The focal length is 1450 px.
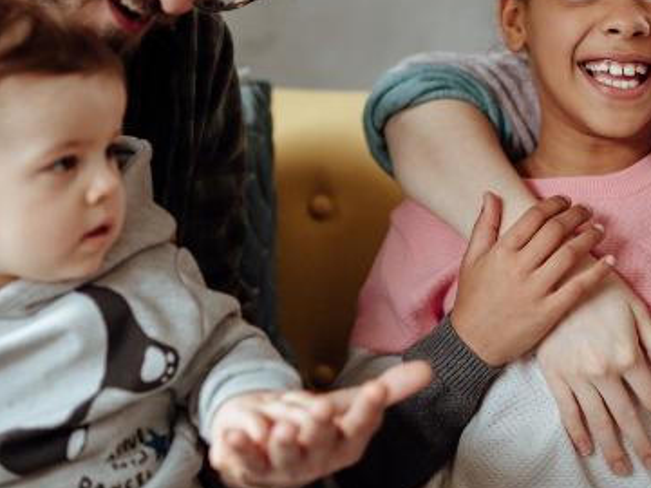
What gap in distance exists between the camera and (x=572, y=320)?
142cm

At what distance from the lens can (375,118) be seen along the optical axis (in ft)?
5.41

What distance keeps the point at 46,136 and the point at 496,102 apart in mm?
642

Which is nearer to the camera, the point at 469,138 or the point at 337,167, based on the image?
the point at 469,138

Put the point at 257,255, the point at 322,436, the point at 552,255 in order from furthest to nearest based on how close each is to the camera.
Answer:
1. the point at 257,255
2. the point at 552,255
3. the point at 322,436

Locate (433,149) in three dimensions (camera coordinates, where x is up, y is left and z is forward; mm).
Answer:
(101, -114, 1540)

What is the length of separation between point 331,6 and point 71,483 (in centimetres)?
175

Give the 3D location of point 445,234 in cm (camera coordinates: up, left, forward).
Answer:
(1, -13, 156)

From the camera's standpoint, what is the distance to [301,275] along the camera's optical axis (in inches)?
73.7

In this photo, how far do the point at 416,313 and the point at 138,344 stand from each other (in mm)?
426

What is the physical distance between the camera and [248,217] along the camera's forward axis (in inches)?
68.8

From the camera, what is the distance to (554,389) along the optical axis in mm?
1423

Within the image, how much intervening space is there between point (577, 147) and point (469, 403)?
0.32 meters

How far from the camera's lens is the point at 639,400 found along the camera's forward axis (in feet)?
4.63

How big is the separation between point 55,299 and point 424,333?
0.47 meters

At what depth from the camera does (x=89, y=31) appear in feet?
3.88

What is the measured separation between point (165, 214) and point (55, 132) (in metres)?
0.18

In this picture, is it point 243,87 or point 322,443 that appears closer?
point 322,443

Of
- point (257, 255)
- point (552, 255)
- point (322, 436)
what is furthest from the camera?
point (257, 255)

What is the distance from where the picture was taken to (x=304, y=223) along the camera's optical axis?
1.87 meters

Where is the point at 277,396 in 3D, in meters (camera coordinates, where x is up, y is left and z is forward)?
(-0.12, 0.04, 1.15)

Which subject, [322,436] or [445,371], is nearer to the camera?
[322,436]

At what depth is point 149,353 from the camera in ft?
3.90
